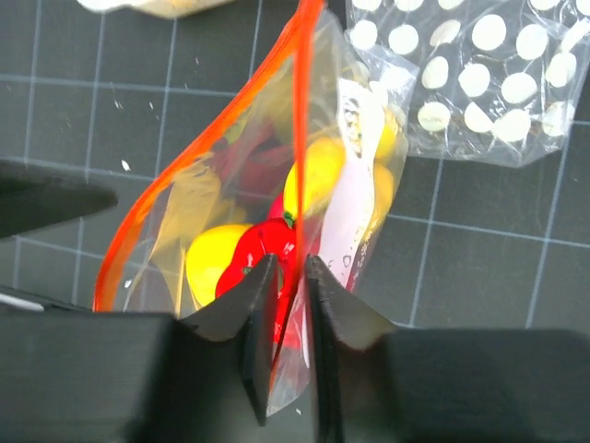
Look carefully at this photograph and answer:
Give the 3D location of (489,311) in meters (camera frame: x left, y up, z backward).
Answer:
(-0.187, -0.087, -0.347)

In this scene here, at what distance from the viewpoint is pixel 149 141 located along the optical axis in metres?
0.44

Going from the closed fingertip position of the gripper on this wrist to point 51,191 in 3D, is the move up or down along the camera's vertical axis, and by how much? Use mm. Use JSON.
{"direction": "up", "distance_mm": 32}

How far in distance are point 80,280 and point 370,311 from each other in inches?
19.20

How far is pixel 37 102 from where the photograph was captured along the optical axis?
47.8cm

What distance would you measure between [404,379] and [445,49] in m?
0.38

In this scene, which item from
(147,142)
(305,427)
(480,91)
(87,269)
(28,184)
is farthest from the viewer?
(87,269)

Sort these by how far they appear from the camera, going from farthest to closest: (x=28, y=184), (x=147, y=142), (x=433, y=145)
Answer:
1. (x=147, y=142)
2. (x=433, y=145)
3. (x=28, y=184)

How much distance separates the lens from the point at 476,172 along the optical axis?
34.5cm

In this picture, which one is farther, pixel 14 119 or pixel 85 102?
pixel 14 119

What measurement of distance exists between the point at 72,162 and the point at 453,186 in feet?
1.52

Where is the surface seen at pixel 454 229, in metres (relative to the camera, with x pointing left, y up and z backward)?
(-0.155, -0.008, -0.352)

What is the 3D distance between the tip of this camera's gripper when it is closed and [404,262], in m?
0.24

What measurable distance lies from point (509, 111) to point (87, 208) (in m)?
0.34

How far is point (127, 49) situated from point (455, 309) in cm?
47.9

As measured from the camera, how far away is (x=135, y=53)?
0.44m

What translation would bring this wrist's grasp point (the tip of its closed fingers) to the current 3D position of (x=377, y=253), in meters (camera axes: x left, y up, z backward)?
(-0.086, -0.015, -0.222)

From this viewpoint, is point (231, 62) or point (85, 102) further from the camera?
point (85, 102)

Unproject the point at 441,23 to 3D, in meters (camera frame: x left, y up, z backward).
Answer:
(-0.138, 0.189, -0.342)

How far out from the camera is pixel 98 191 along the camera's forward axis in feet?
0.59

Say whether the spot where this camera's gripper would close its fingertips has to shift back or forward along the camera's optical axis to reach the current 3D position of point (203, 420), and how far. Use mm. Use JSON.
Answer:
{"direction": "back", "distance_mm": 100}

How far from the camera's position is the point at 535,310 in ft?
1.10

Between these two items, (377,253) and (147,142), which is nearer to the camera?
(377,253)

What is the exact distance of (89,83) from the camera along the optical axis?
17.92 inches

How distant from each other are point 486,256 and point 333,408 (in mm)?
333

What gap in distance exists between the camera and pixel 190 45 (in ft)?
1.37

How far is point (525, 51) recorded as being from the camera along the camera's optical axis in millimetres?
317
